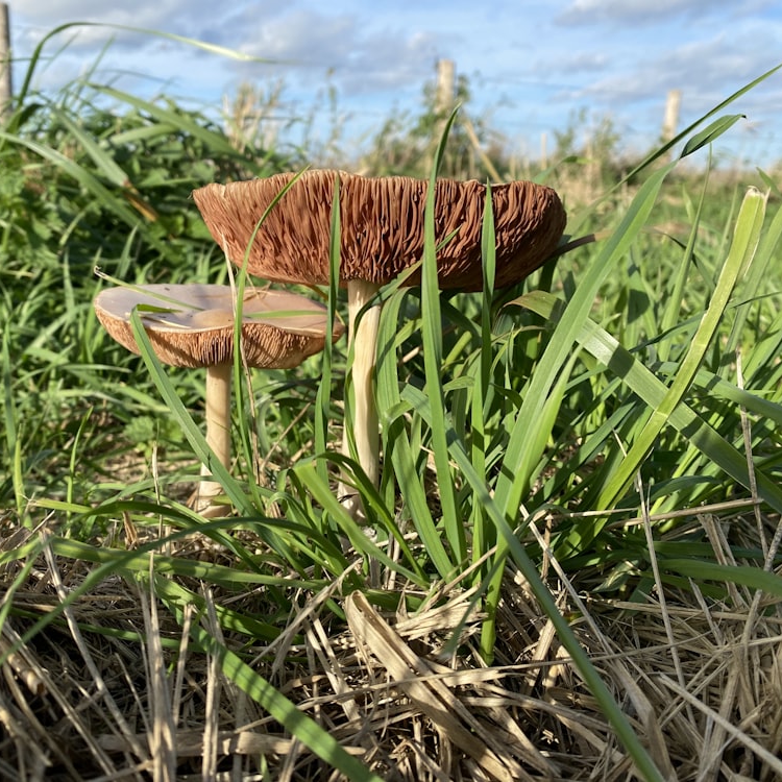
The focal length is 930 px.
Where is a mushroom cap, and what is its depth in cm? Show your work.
Location: (380, 225)
Edge pixels: (204, 219), (561, 231)
Apparent span = sqrt((561 - 204)^2 + (231 - 219)^2) = 357 px
Physical span: about 11.0 cm
Distance from the camera = focal length * physical span / apparent span = 930 * 11.0 / 357 = 28.7 cm
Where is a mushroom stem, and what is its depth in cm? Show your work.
Location: (364, 380)
Edge pixels: (356, 494), (362, 279)
Apparent span = sqrt((362 - 356)^2 + (494 - 279)^2) = 215 px
Physical span: about 7.3 cm
Distance from the camera = focal length * physical span / apparent span = 930 * 7.3 / 215 = 31.6 cm
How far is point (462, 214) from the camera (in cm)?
27.7
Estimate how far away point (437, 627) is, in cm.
25.6
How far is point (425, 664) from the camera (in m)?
0.252
